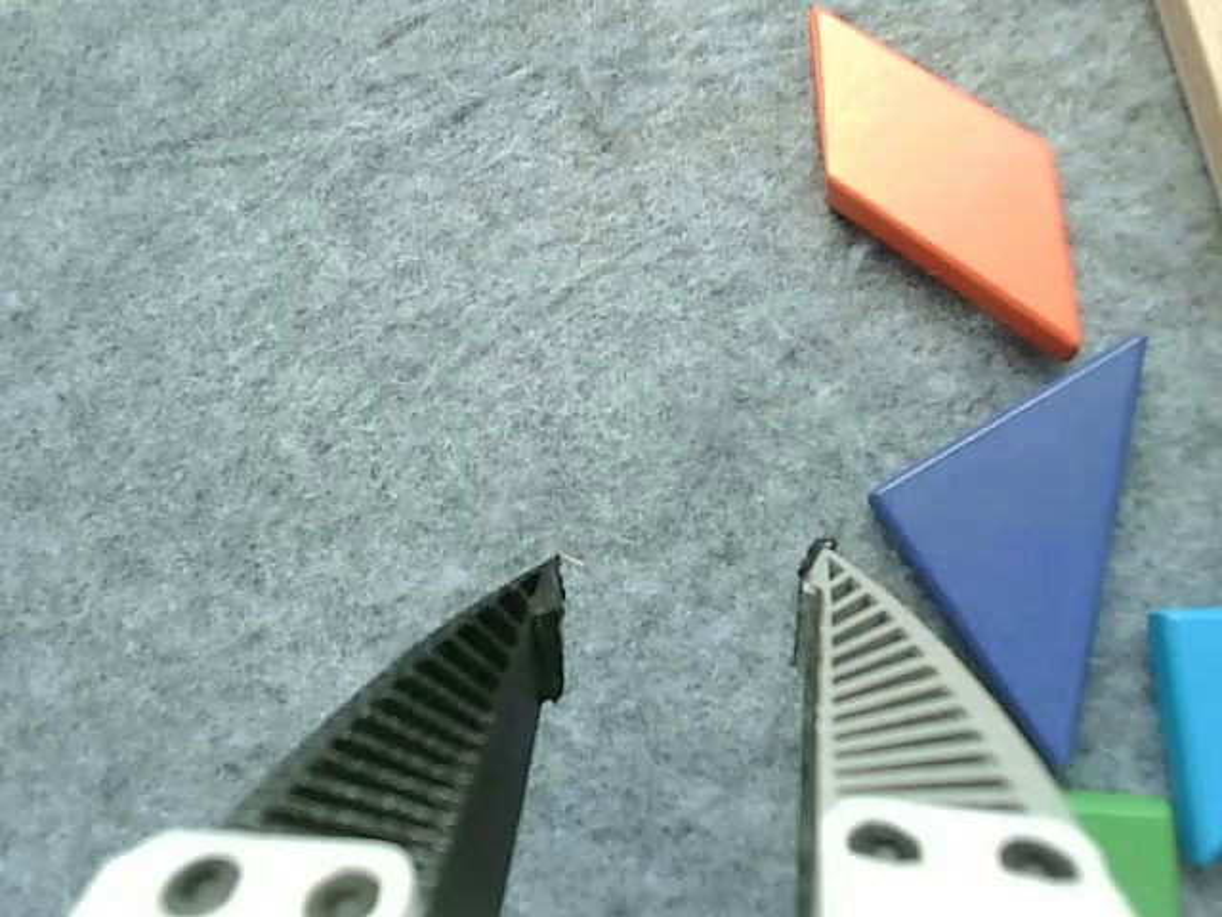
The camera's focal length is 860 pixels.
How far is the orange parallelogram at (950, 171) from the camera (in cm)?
13.3
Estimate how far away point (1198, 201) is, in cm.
13.9
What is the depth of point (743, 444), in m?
0.149
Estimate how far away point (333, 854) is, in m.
0.071
